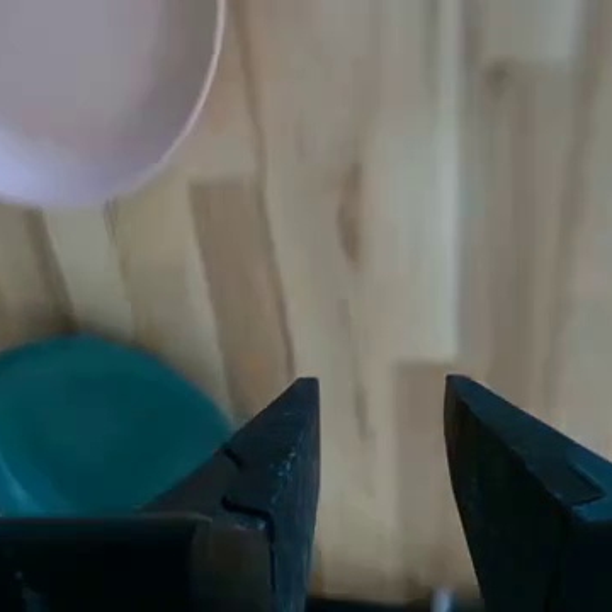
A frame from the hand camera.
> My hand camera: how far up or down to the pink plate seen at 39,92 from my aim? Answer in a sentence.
To line the gripper up with the pink plate in its own frame, it must move 6.0 cm up.
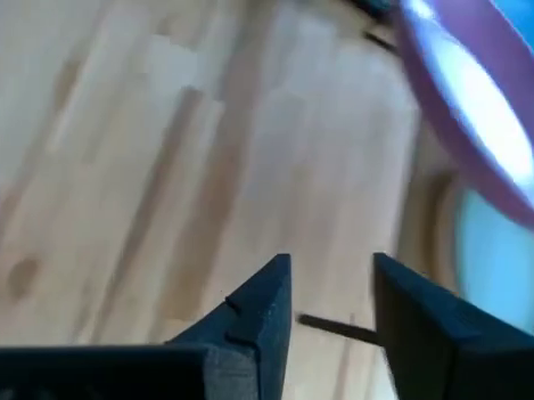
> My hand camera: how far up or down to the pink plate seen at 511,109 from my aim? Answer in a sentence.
To line the gripper up with the pink plate seen at 511,109 in its own frame, it must move 2.7 cm up.
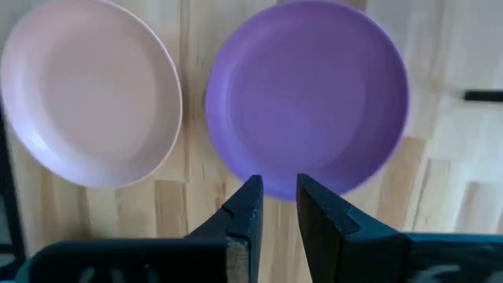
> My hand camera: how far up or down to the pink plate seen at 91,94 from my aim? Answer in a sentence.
To line the gripper up with the pink plate seen at 91,94 in its own frame, it must move 0.6 cm up.
